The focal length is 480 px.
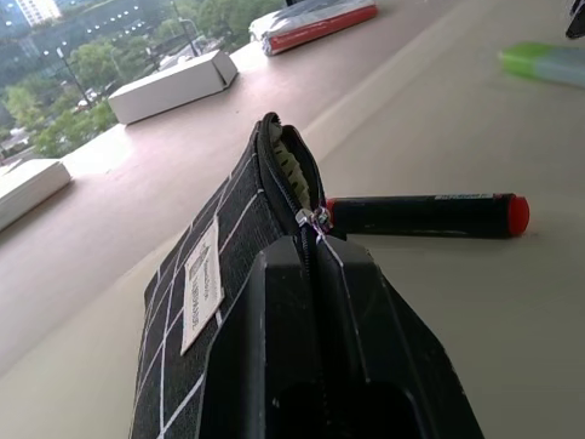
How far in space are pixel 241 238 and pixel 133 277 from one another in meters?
0.183

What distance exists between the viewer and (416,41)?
0.463 metres

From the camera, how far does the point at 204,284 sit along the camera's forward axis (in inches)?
6.08

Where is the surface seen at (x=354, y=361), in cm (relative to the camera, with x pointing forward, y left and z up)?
(6.3, -0.8, -1.9)

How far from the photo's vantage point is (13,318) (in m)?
0.317

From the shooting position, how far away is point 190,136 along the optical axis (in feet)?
1.673

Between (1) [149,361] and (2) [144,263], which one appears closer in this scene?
(1) [149,361]

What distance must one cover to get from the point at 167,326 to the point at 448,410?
0.416ft

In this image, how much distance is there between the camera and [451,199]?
212 millimetres

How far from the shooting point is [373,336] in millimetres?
66

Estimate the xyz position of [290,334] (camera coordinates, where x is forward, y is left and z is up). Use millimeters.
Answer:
(65, 0, -16)

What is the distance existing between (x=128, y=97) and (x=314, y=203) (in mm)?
582

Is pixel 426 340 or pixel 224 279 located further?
pixel 224 279

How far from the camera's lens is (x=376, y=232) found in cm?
23.4

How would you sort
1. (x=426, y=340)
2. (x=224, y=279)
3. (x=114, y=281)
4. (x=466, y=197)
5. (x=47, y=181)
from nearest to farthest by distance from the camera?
(x=426, y=340), (x=224, y=279), (x=466, y=197), (x=114, y=281), (x=47, y=181)

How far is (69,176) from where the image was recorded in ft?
1.795

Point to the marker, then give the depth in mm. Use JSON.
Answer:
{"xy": [426, 215], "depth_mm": 218}

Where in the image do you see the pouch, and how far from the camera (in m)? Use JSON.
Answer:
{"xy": [189, 294], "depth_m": 0.164}

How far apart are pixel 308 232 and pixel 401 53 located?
0.386m
